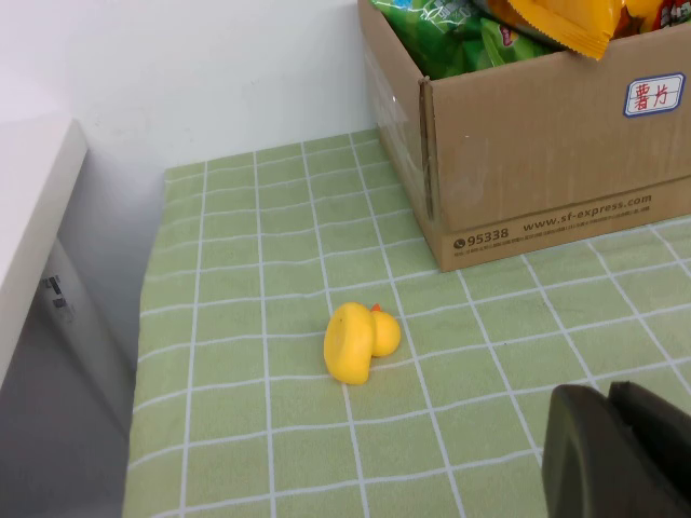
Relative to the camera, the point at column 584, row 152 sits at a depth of 46.6cm.
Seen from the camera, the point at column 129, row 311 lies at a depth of 81.5cm.
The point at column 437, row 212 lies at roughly 48.3cm from the camera.
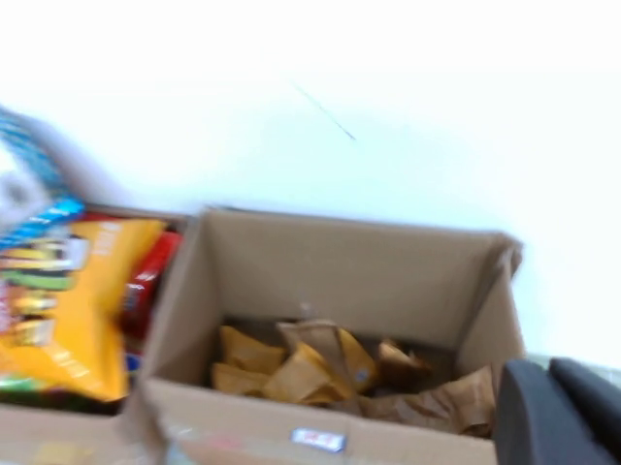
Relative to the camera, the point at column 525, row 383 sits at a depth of 10.3cm.
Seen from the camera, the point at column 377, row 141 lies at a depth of 44.8cm.
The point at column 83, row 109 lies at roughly 47.5cm from the camera.
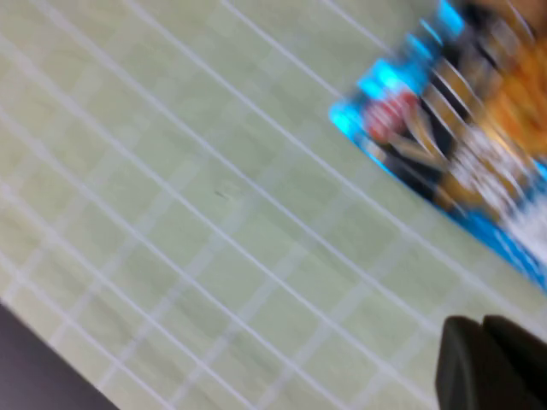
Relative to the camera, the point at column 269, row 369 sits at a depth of 37.0cm.
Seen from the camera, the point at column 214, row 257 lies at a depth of 37.0cm.
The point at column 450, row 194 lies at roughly 32.3cm from the camera.
